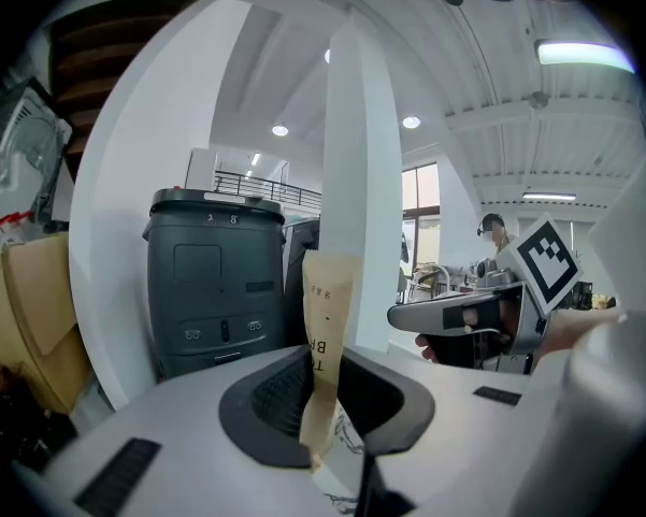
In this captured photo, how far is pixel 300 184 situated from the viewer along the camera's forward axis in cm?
581.0

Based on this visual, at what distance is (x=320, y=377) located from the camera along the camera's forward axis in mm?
87

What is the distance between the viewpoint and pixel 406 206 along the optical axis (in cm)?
546.1

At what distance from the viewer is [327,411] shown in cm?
8.6

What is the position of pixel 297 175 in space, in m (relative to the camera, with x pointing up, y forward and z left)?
(3.079, 5.642, 0.944)

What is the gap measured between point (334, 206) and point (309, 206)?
5935 mm

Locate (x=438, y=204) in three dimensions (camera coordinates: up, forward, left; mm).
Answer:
(1767, 4531, -3712)

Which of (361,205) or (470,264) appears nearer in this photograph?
(361,205)

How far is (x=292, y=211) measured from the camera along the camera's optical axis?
582.1cm

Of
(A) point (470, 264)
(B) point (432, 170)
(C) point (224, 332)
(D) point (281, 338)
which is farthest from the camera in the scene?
(B) point (432, 170)

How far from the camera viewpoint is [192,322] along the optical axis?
17.22 inches

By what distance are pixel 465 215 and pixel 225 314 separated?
5.710 meters

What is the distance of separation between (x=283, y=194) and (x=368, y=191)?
5833 mm

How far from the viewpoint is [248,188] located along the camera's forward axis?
16.211 ft

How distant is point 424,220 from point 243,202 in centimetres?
594.3

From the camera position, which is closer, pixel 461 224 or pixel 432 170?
pixel 461 224

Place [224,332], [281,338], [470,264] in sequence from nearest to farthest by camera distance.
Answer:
[224,332] → [281,338] → [470,264]

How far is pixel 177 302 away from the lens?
0.411m

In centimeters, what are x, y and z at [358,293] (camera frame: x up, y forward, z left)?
(-10.2, 45.5, -10.2)

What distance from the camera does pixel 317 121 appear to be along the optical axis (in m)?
4.096

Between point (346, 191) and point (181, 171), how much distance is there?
1.506 meters

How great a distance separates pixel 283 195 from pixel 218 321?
5.833 m

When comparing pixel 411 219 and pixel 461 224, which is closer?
pixel 461 224
